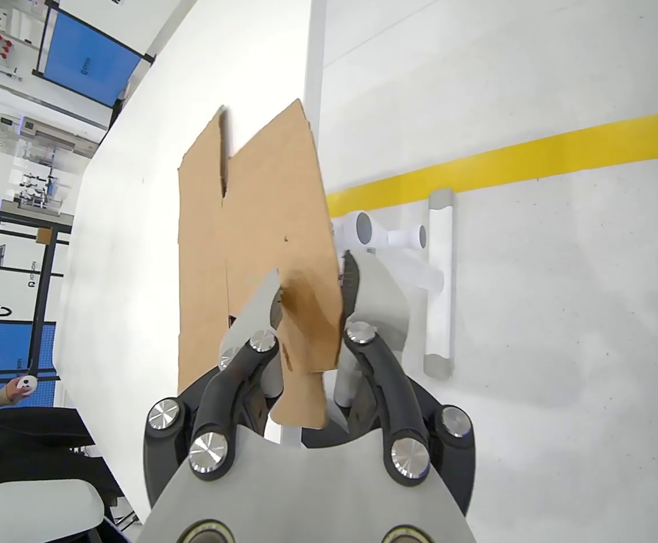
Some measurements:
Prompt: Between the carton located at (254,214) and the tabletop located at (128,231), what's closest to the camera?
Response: carton

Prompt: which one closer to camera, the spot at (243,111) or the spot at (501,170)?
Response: spot at (243,111)

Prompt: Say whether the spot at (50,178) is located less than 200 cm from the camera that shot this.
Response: no

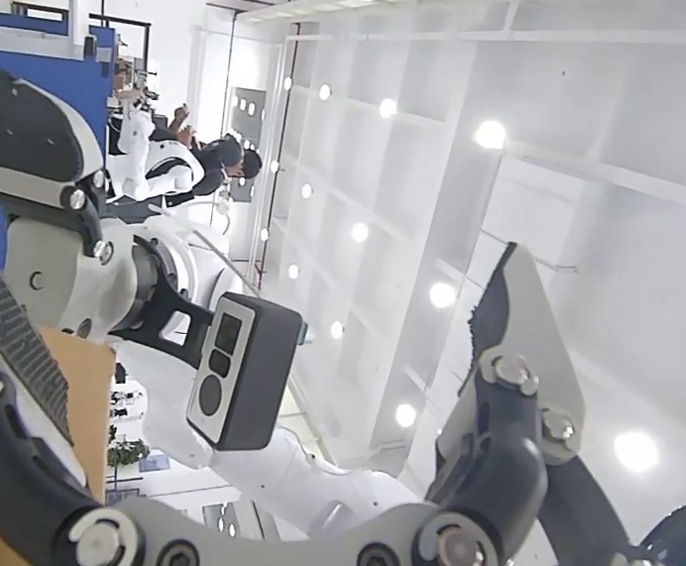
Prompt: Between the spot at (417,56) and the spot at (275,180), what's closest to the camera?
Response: spot at (417,56)

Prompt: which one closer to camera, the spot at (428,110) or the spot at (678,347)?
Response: spot at (678,347)

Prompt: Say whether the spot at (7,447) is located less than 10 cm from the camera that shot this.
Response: yes

